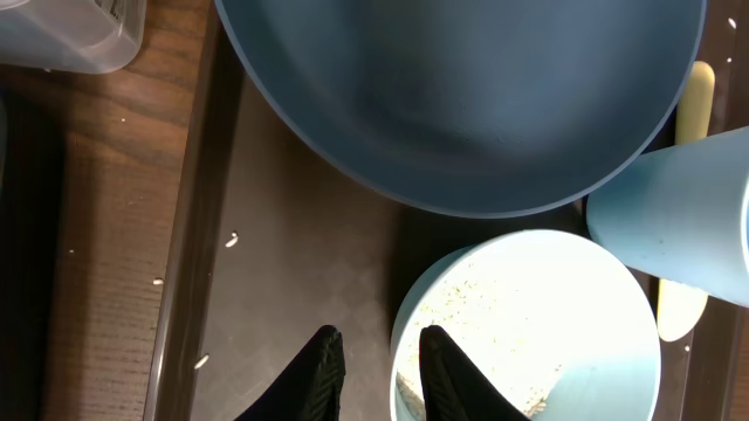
Input: If the photo were rotated 360 degrees, which side would the light blue cup at (667, 211) end up on, right or left? Format: JSON
Output: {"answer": "right"}
Input: Which side of the image centre has room free of the bowl at (591, 309), left or right? Format: JSON
Output: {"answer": "left"}
